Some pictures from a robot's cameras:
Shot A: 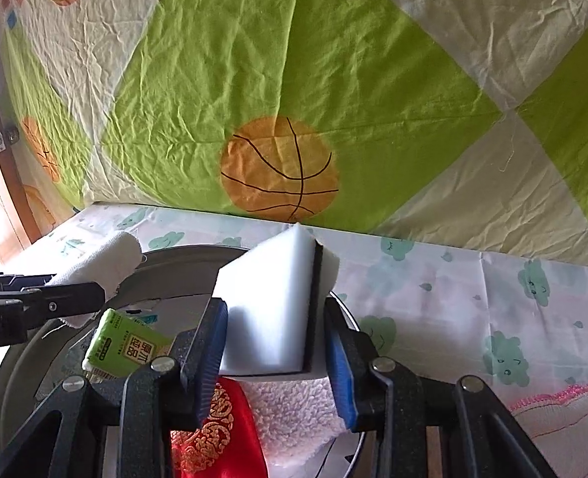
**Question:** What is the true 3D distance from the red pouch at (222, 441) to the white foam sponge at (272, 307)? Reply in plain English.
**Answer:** The actual distance between the red pouch at (222, 441) and the white foam sponge at (272, 307) is close to 3.9 inches.

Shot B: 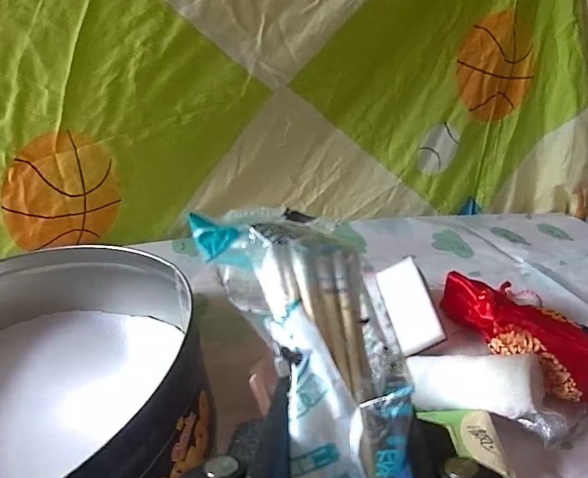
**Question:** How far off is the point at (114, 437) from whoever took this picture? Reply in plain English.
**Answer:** The point at (114, 437) is at a depth of 4.8 inches.

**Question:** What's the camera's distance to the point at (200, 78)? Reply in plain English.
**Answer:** In camera coordinates, the point at (200, 78) has a depth of 15.7 inches.

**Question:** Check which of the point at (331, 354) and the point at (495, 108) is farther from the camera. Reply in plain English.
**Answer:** Comparing how far the point at (331, 354) and the point at (495, 108) are from the camera, the farther is the point at (495, 108).

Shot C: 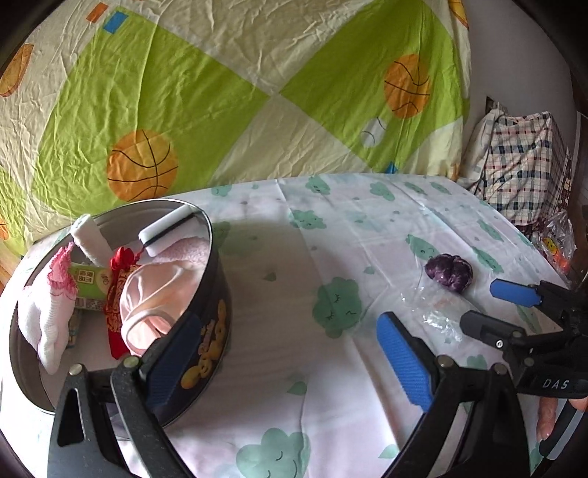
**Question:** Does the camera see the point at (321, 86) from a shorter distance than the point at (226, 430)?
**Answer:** no

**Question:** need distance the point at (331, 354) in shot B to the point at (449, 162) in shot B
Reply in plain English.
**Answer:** Measured in 3D, the distance from the point at (331, 354) in shot B to the point at (449, 162) in shot B is 19.2 inches.

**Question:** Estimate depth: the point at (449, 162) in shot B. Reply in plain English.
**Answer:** The estimated depth of the point at (449, 162) in shot B from the camera is 20.5 inches.

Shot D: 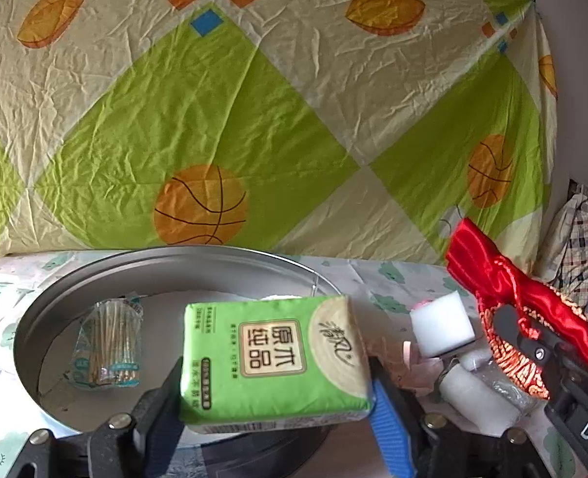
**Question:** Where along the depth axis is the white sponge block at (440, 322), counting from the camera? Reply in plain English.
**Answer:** The depth of the white sponge block at (440, 322) is 10.1 inches.

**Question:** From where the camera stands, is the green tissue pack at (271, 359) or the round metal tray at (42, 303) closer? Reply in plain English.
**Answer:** Between the green tissue pack at (271, 359) and the round metal tray at (42, 303), the one that comes first in depth is the green tissue pack.

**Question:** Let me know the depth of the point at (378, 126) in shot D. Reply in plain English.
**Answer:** The point at (378, 126) in shot D has a depth from the camera of 17.4 inches.

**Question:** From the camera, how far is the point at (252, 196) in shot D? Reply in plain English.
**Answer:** The depth at the point at (252, 196) in shot D is 17.7 inches.

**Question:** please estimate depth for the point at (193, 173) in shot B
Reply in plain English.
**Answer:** Along the camera's viewing axis, the point at (193, 173) in shot B is 17.7 inches out.

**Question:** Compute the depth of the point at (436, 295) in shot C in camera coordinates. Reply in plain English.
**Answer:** The point at (436, 295) in shot C is at a depth of 7.4 inches.

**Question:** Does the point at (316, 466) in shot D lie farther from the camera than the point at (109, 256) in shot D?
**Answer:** no

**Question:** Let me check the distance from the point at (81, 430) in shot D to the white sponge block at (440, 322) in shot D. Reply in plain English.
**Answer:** The 3D distance between the point at (81, 430) in shot D and the white sponge block at (440, 322) in shot D comes to 12.6 inches.

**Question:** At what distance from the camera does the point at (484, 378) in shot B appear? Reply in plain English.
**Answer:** The point at (484, 378) in shot B lies at roughly 7.2 inches from the camera.

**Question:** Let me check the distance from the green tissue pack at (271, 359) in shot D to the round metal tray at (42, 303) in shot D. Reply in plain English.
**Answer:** The green tissue pack at (271, 359) in shot D and the round metal tray at (42, 303) in shot D are 9.0 inches apart.

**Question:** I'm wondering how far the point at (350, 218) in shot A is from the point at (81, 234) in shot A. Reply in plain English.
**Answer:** The direct distance between the point at (81, 234) in shot A and the point at (350, 218) in shot A works out to 17.6 inches.

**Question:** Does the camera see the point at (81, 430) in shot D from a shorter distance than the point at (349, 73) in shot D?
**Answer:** yes

